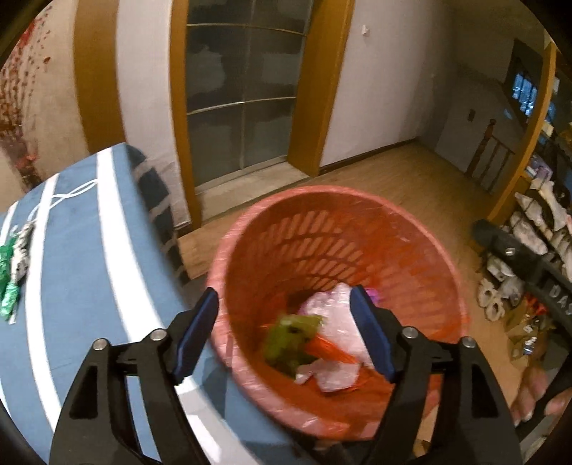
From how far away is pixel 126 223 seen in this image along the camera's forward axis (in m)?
0.191

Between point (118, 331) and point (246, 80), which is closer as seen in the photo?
point (118, 331)

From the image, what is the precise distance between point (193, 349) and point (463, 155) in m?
4.451

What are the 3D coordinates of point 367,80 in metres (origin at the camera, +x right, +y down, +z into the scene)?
(0.649, -1.200, 1.357)

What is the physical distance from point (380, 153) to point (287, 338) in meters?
2.641

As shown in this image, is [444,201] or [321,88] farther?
[444,201]

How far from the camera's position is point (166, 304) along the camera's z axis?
5.66 inches

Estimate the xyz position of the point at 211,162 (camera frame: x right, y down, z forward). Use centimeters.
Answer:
(-47.9, -45.6, 133.2)

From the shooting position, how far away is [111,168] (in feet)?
0.856

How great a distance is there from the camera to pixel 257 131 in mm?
1422

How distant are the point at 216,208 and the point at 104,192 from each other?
1129 millimetres

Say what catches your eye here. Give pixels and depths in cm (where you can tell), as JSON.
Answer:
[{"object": "orange slatted basket", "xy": [322, 195], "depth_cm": 28.0}, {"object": "green scrap", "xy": [290, 336], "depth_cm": 21.9}, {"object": "orange plastic bag", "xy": [331, 349], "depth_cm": 23.6}, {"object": "white cord", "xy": [68, 195]}, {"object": "bubble wrap", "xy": [338, 311], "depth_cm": 27.8}]

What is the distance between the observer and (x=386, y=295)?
1.043 ft

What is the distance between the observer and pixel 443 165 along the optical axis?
2.730 m

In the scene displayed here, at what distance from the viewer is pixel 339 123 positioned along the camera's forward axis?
149.8 cm

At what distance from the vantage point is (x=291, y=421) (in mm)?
105

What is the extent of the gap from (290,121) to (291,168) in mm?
388
